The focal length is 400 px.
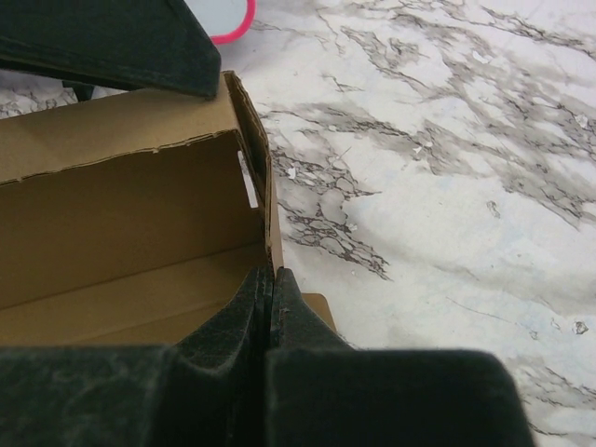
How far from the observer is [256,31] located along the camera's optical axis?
33.9 cm

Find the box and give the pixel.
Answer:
(78,234)

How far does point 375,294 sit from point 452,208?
0.08 meters

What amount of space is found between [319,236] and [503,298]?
10.8 centimetres

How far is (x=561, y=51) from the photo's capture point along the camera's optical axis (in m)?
0.32

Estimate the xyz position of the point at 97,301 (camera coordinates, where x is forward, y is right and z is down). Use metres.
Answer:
(0.225, -0.114, 0.044)

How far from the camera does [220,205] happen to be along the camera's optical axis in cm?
19.2

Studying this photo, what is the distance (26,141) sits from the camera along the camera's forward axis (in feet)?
0.38

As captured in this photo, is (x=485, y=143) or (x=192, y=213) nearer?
(x=192, y=213)

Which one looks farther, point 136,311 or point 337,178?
point 337,178

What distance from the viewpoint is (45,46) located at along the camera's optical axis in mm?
89

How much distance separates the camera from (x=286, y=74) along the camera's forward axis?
312 mm

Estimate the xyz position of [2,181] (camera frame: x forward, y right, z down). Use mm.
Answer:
(111, -83, -12)

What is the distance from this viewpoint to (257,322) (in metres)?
0.09

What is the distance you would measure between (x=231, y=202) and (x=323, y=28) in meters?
0.22

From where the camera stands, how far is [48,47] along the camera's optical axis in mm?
89

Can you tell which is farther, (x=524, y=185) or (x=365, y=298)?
(x=524, y=185)

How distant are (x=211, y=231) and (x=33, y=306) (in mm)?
115
